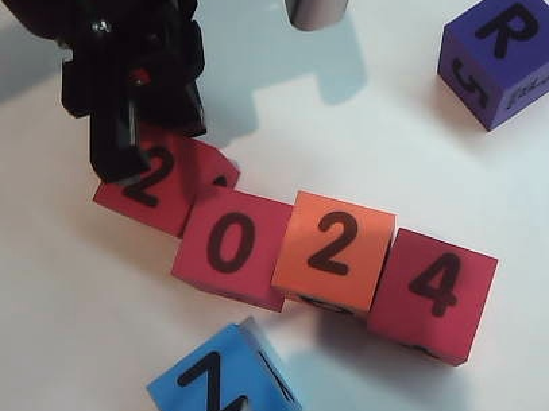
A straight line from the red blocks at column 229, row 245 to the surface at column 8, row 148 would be 0.184 m long.
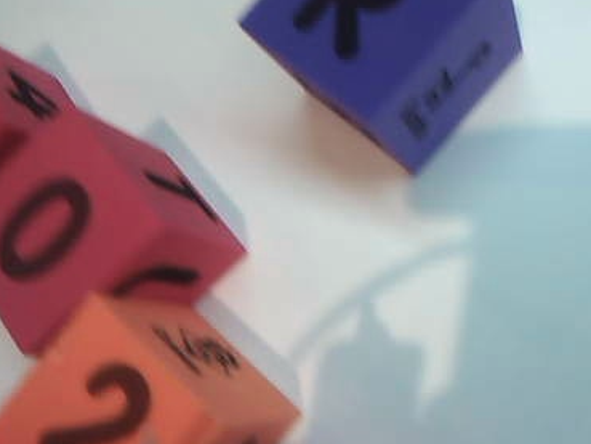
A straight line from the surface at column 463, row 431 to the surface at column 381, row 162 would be 0.082 m long.
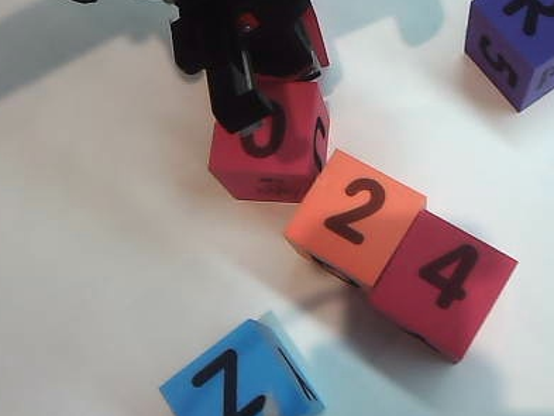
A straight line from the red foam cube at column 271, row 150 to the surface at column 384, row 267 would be 0.080 m long.
